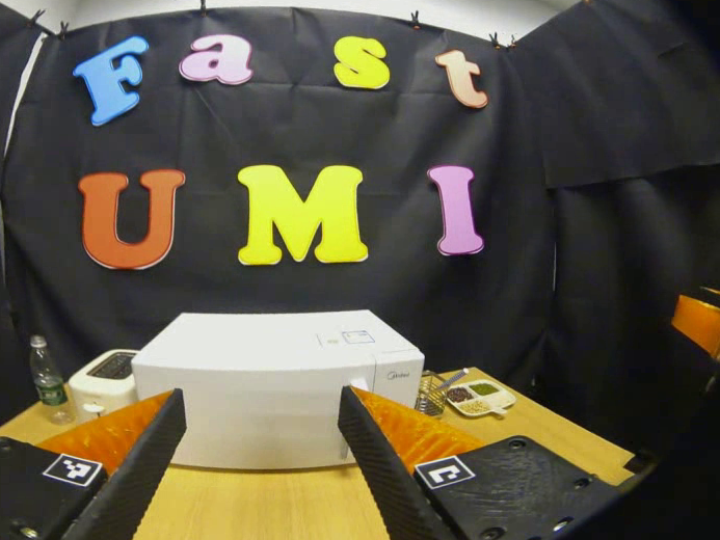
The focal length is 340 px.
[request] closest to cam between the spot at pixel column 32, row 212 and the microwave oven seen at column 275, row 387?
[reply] microwave oven seen at column 275, row 387
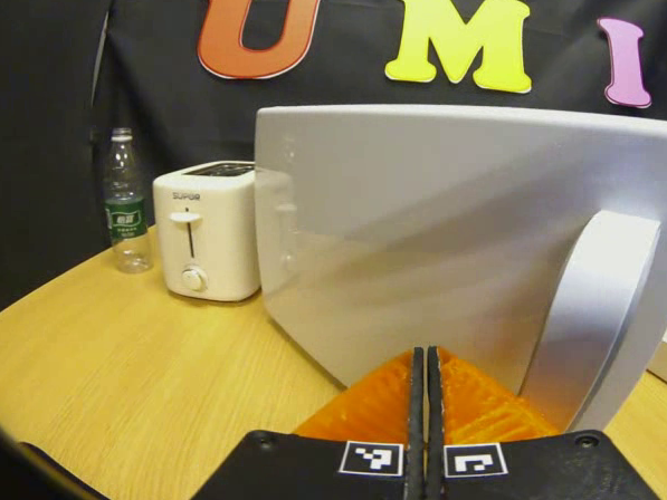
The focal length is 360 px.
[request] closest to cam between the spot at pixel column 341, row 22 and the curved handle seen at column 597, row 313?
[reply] curved handle seen at column 597, row 313
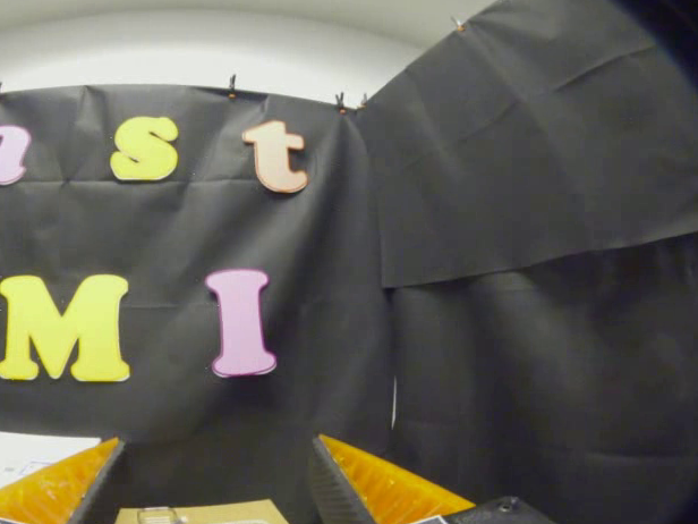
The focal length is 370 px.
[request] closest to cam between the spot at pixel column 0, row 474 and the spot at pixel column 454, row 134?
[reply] spot at pixel column 0, row 474
